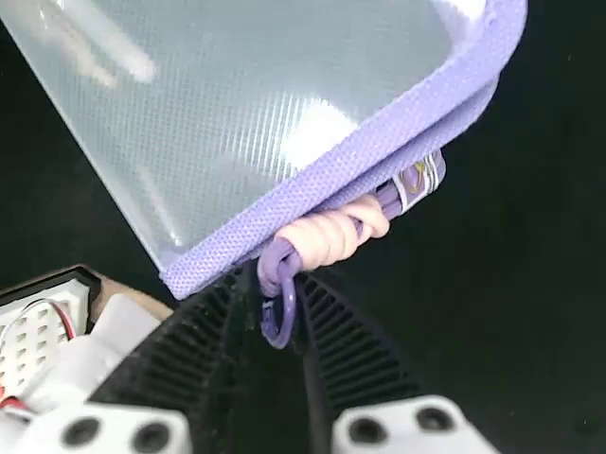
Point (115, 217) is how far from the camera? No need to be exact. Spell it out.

Nine inches

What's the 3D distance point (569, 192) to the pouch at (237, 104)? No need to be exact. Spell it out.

Eight inches

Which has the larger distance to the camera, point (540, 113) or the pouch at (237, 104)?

Point (540, 113)

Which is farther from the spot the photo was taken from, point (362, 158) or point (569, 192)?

Point (569, 192)

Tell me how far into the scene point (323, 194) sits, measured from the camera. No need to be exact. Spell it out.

Five inches

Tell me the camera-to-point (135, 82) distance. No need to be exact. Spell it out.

Seven inches

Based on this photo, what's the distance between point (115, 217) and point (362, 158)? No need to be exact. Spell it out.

Six inches

